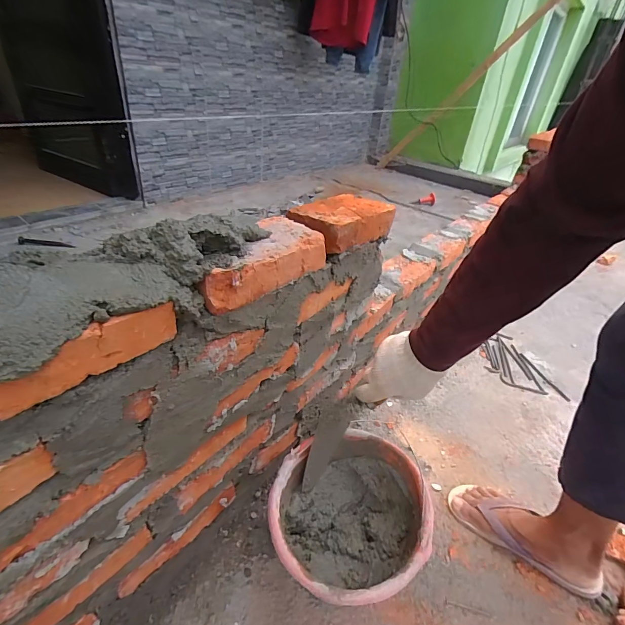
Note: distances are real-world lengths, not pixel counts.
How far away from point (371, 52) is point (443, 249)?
152.4 centimetres

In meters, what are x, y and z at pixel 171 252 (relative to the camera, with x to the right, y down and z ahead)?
(-0.133, -0.056, 0.346)

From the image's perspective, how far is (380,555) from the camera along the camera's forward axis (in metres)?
0.528

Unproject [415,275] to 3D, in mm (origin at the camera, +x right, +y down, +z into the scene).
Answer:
(259, -93, 925)

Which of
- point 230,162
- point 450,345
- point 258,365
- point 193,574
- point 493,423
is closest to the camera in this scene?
point 450,345

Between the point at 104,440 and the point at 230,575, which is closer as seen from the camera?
the point at 104,440

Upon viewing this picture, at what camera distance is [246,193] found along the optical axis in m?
2.111

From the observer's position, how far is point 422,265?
968mm

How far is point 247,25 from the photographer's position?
177.7 cm

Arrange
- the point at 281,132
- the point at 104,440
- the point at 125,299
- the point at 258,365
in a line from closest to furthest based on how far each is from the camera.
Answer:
the point at 125,299
the point at 104,440
the point at 258,365
the point at 281,132

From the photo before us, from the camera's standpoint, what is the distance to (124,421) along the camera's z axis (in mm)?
353

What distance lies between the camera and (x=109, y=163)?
165.4cm

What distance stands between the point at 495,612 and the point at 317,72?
260.2cm

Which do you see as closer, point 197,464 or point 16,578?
point 16,578

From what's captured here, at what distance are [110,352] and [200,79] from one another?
183.7 cm

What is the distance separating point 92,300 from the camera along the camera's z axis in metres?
0.292

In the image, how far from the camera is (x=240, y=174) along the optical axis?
7.001 feet

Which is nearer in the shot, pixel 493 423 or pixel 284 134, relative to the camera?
pixel 493 423

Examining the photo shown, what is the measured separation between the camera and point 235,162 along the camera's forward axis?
6.822 ft

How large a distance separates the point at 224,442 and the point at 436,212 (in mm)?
2124

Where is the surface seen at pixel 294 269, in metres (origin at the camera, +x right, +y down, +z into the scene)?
(-0.024, -0.055, 0.470)

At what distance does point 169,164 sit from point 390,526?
1.810m

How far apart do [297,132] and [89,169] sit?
124.9 cm
